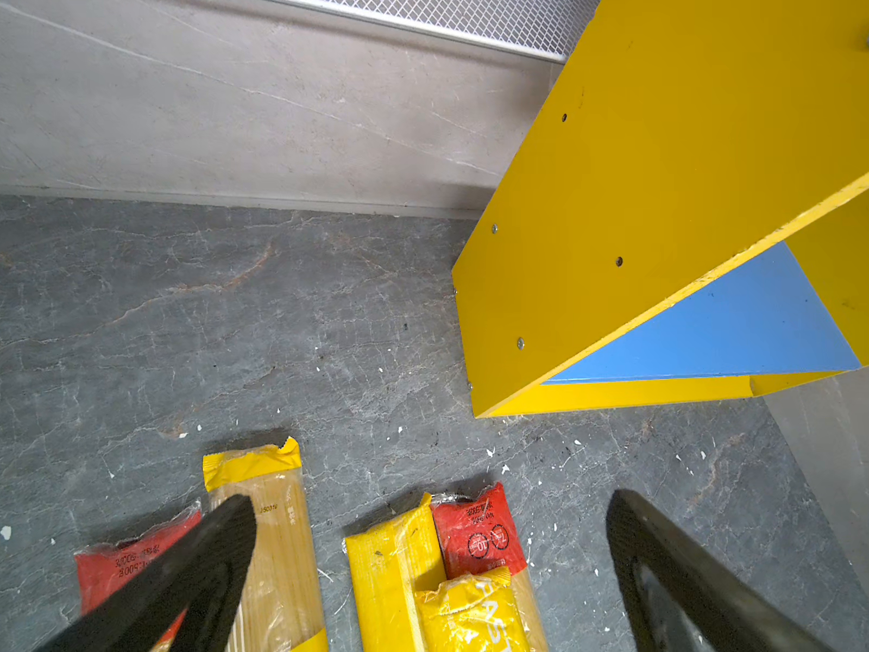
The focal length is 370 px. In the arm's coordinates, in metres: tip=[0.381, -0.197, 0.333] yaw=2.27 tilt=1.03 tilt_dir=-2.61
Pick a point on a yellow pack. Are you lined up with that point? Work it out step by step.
Yellow pack: pixel (468, 614)
Going straight down, the gripper lands at: (340, 537)
Error right in the image ≈ 0.111 m
Error up in the image ≈ -0.055 m
Image right, in the arm's axes = (cos(yaw), sin(yaw)) = (cos(2.27), sin(2.27)) = (-0.644, 0.765)
Image up, in the arm's axes = (-sin(yaw), cos(yaw)) = (-0.765, -0.644)
Move = error right × image right + error up × image up = 0.111 × (-0.644, 0.765) + (-0.055) × (-0.765, -0.644) = (-0.029, 0.120) m
Target = tip + move = (0.381, -0.197) + (-0.029, 0.120) = (0.352, -0.077) m
Distance to move = √((-0.029)² + 0.120²) = 0.123 m
Lined up (within 0.02 m)? 0.123 ≥ 0.02, so no
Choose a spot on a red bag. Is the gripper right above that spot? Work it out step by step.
Red bag: pixel (109, 564)
Going straight down, the gripper lands at: (340, 537)
Error right in the image ≈ -0.175 m
Error up in the image ≈ -0.017 m
Image right, in the arm's axes = (cos(yaw), sin(yaw)) = (cos(2.27), sin(2.27)) = (-0.644, 0.765)
Image up, in the arm's axes = (-sin(yaw), cos(yaw)) = (-0.765, -0.644)
Move = error right × image right + error up × image up = -0.175 × (-0.644, 0.765) + (-0.017) × (-0.765, -0.644) = (0.126, -0.123) m
Target = tip + move = (0.381, -0.197) + (0.126, -0.123) = (0.507, -0.320) m
Distance to move = √(0.126² + (-0.123)²) = 0.176 m
Lined up (within 0.02 m)? 0.176 ≥ 0.02, so no
